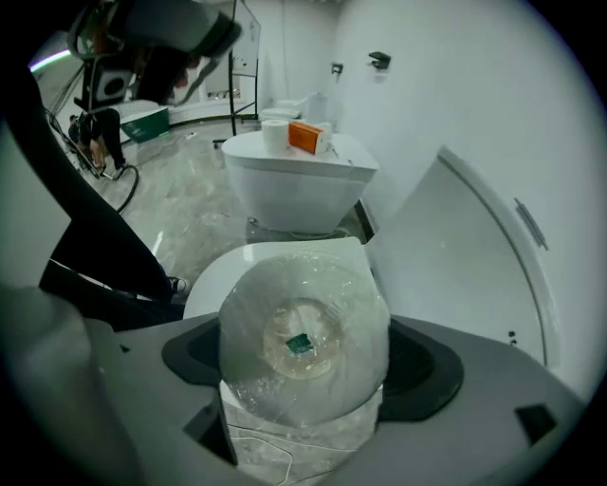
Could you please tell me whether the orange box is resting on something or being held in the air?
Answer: The orange box is resting on top of a white surface.
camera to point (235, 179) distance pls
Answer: 57.5 cm.
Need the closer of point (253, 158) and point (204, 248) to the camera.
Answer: Point (253, 158).
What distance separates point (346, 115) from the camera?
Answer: 117.2 cm.
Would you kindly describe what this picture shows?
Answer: A wide-angle view past a grey gripper shows a clear, round object in front of it, a white stand with an orange box on top, white walls, a shiny grey floor and people to the left.
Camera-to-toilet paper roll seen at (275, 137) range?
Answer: 46.1 cm.
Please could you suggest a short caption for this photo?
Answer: Gripper's view of a white-walled room
